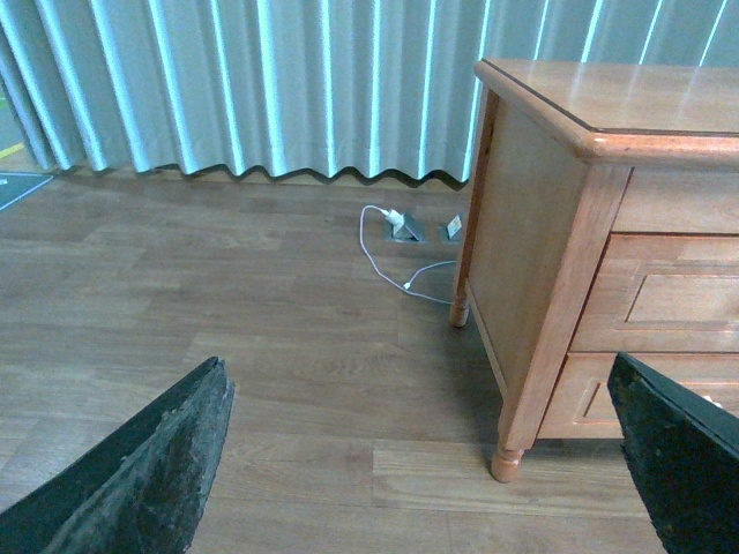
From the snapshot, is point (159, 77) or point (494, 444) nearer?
point (494, 444)

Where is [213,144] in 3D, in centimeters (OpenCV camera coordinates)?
(-52.3, -46.5, 153.8)

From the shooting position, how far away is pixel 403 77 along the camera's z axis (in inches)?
56.26

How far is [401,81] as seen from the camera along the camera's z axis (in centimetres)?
143.7

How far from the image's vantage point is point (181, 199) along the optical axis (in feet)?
4.827

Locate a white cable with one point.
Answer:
[405, 289]

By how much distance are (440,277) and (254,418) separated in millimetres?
573

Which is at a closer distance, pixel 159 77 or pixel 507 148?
pixel 507 148

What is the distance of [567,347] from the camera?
50.4 cm

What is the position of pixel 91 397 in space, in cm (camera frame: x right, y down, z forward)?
(-48.2, 19.8, 79.4)

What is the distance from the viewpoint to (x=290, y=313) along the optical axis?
3.285 ft

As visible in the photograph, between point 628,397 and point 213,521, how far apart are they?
2.156 feet

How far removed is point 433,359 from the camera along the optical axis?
89.7 cm

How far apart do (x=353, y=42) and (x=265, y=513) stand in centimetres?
126.8

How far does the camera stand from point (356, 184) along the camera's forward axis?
1616 millimetres

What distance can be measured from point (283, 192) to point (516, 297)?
3.658 ft

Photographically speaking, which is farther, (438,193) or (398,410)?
(438,193)

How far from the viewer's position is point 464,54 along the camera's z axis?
136.3 cm
